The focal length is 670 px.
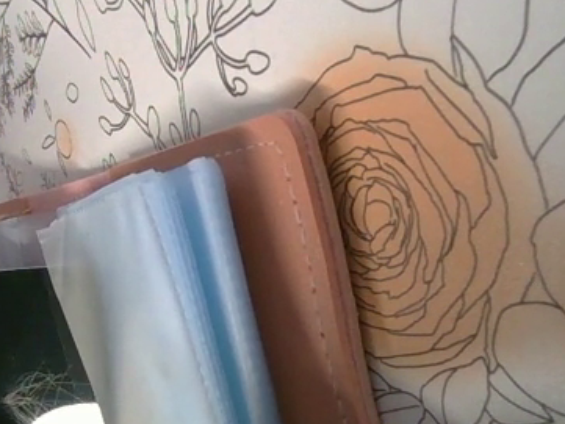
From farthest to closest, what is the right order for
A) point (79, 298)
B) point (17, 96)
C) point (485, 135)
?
point (17, 96), point (79, 298), point (485, 135)

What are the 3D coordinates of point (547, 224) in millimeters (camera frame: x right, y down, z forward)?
(25, 1, 66)

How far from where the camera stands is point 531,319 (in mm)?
69

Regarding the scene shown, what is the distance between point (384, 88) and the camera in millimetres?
79

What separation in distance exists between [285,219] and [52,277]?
0.057 m

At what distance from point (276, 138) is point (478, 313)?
0.032 meters

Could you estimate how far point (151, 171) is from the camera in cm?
9.3

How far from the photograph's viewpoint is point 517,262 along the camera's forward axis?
69mm

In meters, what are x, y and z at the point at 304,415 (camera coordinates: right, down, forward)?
(0.003, 0.028, 0.091)

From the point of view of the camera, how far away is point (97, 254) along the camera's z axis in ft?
0.343

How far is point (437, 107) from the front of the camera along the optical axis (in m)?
0.074

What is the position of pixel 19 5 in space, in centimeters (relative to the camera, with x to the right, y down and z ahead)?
(-6.2, -4.8, 15.9)

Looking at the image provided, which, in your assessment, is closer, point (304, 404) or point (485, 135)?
point (485, 135)

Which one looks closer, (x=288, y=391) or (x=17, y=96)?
(x=288, y=391)

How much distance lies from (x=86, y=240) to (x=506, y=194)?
0.066m

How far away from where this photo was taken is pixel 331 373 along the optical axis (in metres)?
0.086

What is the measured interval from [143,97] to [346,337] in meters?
0.062

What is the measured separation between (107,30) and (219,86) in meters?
0.037

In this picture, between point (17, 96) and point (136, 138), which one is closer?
point (136, 138)

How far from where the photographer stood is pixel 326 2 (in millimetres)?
83

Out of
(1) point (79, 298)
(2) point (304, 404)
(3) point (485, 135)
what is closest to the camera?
(3) point (485, 135)

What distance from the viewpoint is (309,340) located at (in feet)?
0.287

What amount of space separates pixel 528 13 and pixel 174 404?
0.070 meters
